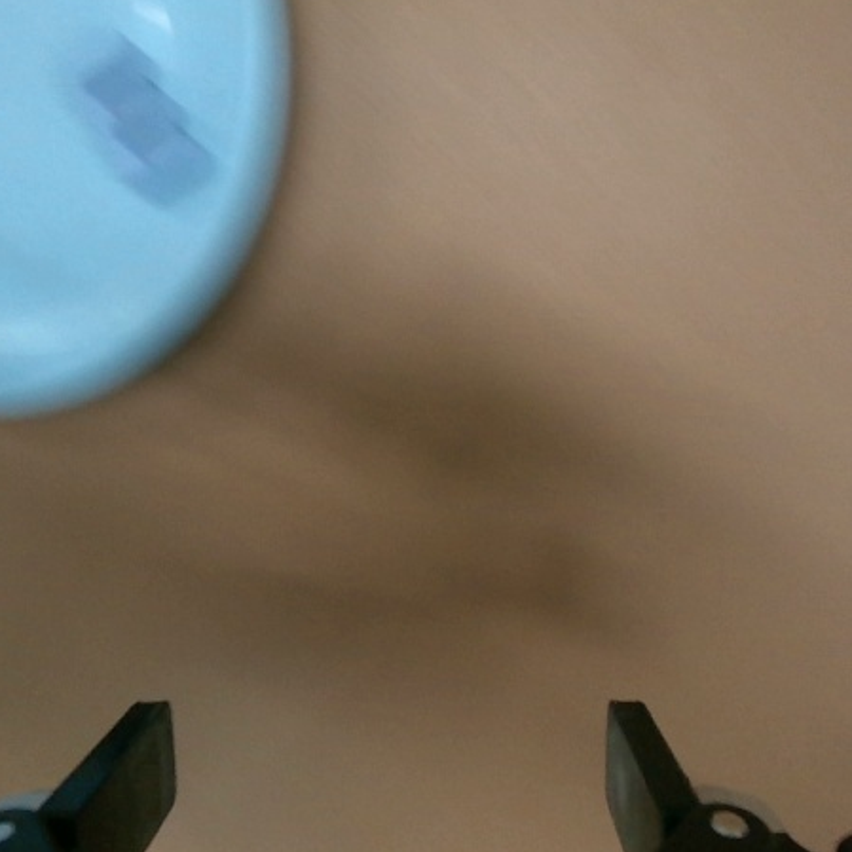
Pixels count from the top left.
What's the approach distance from the fingertips to the blue plate at 84,128? Measure in m. No need to be exact. Digits only. Answer: 0.06
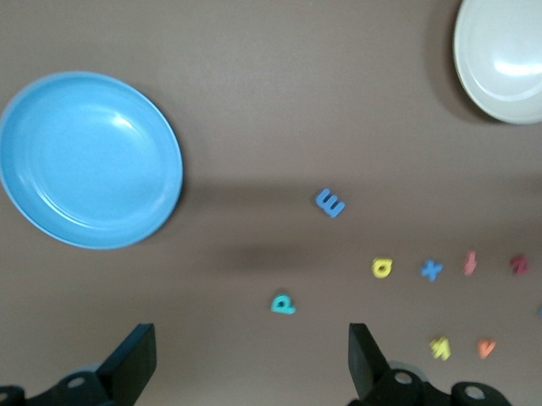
What's the approach distance from the fingertips to the blue plate at 91,162? Measure in m. No need to be exact. Digits only. Answer: 0.23
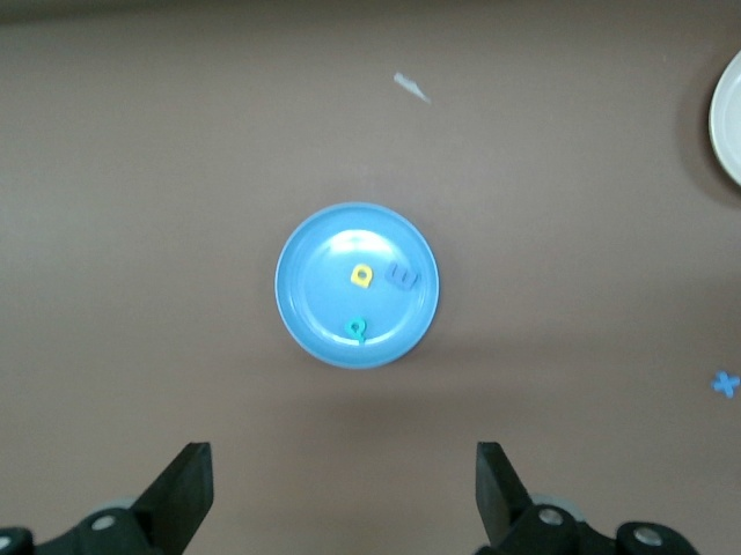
What's the approach distance from the fingertips to the blue plate at 356,274? Measure in m. No need to be exact. Digits only. Answer: 0.39
